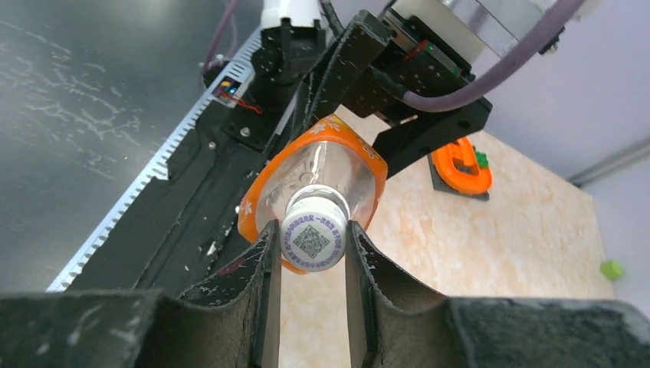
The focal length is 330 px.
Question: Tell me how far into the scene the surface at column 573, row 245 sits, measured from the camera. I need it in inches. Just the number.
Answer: 27.2

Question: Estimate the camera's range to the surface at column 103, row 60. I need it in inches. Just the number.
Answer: 17.8

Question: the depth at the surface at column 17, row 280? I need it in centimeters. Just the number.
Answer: 31.0

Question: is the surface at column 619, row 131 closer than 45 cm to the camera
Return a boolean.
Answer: False

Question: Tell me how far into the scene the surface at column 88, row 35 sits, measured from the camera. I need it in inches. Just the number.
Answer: 18.2

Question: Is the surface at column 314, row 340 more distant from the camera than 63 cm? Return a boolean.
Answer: False

